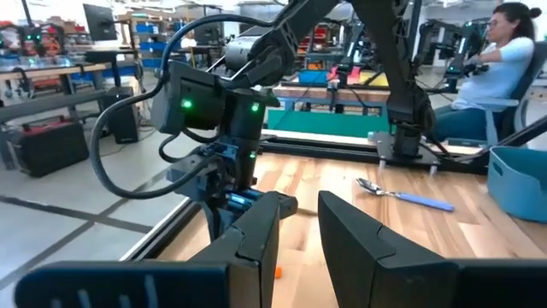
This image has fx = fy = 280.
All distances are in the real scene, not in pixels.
The estimated distance from pixel 325,94 to pixel 267,84 is 1.41 m.
Looking at pixel 267,84 and pixel 283,106, what sits nearer the lens is pixel 267,84.
distance from pixel 350,287 to pixel 283,106 is roughly 1.72 m
A string stretched from pixel 376,245 to pixel 79,136 would measure 3.34 m.
